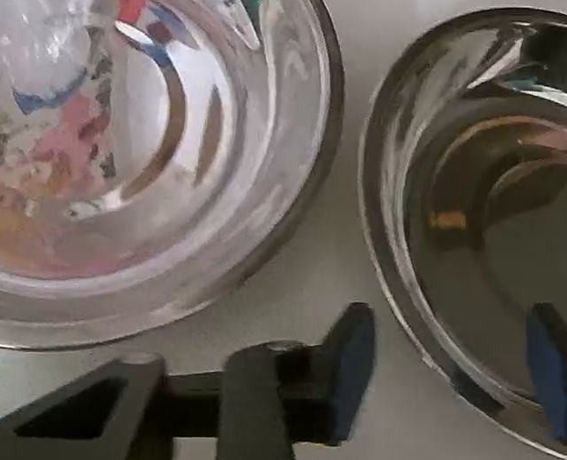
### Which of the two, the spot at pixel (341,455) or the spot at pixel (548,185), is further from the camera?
The spot at pixel (548,185).

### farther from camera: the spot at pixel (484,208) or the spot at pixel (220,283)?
The spot at pixel (484,208).

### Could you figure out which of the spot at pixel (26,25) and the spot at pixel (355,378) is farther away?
The spot at pixel (26,25).

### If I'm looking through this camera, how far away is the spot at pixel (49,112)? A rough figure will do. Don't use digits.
Nineteen centimetres.

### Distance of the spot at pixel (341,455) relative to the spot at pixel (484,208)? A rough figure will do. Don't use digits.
Nine centimetres.

